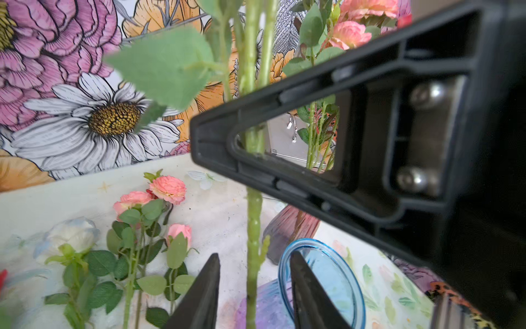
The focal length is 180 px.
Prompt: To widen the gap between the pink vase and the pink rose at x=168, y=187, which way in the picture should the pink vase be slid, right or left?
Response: right

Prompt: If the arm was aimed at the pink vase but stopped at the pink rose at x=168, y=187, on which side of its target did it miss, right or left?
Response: left

